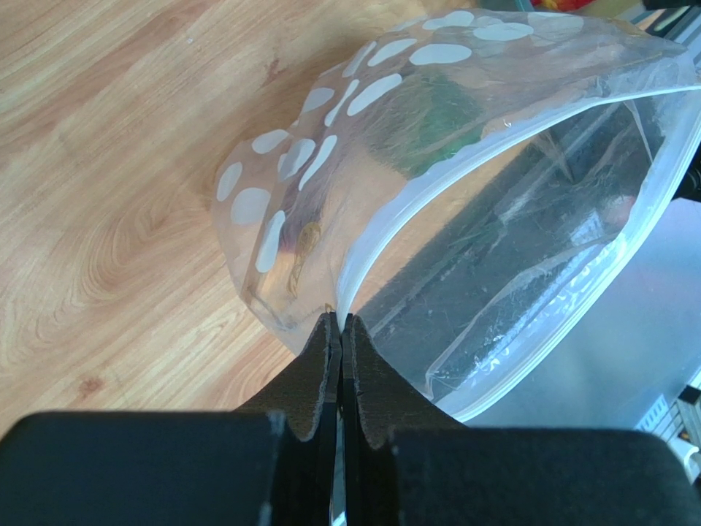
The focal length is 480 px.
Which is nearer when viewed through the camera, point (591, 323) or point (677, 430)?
point (591, 323)

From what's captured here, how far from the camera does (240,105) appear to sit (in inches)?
13.45

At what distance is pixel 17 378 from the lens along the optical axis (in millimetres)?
312

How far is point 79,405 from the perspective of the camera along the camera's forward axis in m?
0.335

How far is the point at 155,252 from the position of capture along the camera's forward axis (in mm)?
337

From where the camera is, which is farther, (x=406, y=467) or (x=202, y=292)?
(x=202, y=292)

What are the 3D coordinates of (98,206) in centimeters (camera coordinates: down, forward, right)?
(-3.8, 31.2, -16.8)

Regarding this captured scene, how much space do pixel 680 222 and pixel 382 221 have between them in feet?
2.245

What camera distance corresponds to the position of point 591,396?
644 mm

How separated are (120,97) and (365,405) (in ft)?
0.990

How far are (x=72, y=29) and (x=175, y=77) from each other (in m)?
0.063

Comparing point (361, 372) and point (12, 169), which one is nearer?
point (361, 372)

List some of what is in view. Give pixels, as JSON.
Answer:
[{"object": "whitish zipper", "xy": [485, 147]}]

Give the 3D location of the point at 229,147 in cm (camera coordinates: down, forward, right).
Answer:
(-8.4, 34.5, -8.8)

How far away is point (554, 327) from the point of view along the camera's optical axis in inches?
7.44

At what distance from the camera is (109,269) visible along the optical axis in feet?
1.065

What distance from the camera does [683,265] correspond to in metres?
0.680

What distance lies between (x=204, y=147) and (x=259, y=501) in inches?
13.25
